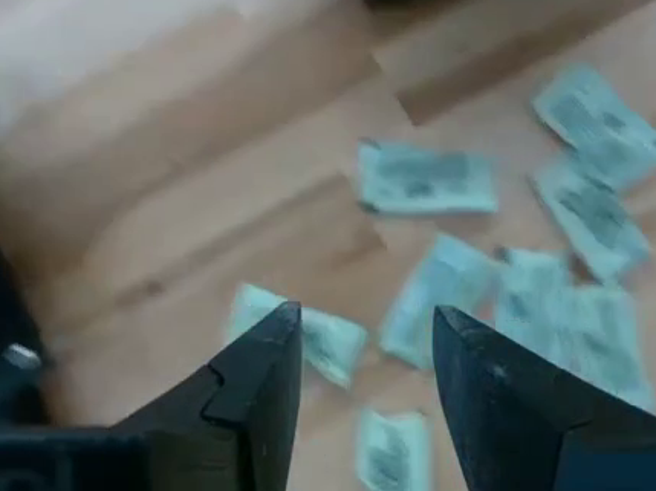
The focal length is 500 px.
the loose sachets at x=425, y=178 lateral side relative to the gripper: right
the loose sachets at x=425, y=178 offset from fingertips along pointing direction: 14.0 centimetres
